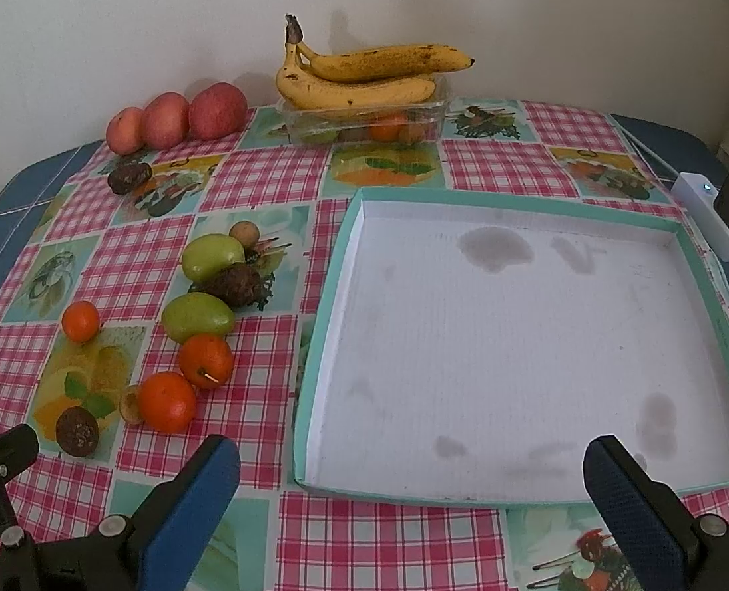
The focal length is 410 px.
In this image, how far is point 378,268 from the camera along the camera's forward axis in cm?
30.6

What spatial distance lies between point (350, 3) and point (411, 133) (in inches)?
8.70

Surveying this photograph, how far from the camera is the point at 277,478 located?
8.55 inches

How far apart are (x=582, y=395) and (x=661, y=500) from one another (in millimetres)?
186

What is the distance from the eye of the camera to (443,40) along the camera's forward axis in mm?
460

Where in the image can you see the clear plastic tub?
[368, 125]

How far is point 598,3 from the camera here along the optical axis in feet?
1.243

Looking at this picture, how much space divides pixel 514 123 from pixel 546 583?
487 mm

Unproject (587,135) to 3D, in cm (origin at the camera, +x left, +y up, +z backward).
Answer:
(-27.9, 21.3, -44.0)

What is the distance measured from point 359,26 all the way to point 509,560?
57.8 cm

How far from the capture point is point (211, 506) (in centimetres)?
8.5

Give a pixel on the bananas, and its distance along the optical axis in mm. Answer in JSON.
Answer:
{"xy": [368, 75], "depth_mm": 407}

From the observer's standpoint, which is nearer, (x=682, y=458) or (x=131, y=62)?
(x=682, y=458)

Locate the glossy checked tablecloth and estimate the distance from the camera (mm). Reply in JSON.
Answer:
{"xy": [391, 584], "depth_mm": 172}

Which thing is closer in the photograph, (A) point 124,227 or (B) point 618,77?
(A) point 124,227

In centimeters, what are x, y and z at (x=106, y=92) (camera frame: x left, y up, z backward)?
(43.3, 33.8, -51.6)

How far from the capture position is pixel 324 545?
190 millimetres

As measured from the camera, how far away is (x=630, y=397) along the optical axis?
220mm

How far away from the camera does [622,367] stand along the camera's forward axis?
234 mm

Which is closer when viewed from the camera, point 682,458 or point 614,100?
point 682,458
